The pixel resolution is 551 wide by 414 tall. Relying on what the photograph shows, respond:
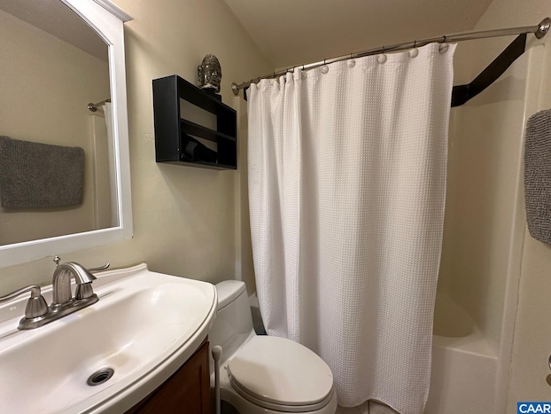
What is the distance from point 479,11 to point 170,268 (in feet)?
7.97

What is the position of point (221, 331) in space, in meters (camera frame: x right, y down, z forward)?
(-0.26, 0.60, 1.07)

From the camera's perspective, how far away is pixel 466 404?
45.0 inches

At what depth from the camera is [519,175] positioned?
1027 mm

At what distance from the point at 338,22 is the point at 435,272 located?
1.68 m

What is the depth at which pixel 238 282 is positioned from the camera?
132 cm

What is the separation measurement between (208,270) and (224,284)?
0.46 feet

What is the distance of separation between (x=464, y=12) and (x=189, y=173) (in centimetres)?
203

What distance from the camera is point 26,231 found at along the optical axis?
63cm

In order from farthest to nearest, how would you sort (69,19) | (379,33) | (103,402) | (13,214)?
1. (379,33)
2. (69,19)
3. (13,214)
4. (103,402)

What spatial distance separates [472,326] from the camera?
1.38 metres

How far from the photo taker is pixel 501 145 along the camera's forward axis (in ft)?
3.97

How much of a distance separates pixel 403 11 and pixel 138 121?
175 centimetres

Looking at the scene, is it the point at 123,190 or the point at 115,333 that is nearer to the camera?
the point at 115,333

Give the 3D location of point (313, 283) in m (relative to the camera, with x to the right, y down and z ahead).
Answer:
(0.23, 0.46, 1.35)

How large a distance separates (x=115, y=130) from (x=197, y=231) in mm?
626

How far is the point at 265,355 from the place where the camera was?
1.09 meters

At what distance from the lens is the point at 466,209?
5.40ft

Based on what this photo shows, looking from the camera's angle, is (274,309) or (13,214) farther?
(274,309)

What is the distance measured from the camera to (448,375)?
1.16 metres

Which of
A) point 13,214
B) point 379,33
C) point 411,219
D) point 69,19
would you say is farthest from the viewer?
point 379,33

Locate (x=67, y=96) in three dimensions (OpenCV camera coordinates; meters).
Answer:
(-0.68, -0.36, 0.72)

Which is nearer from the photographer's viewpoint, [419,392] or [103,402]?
[103,402]
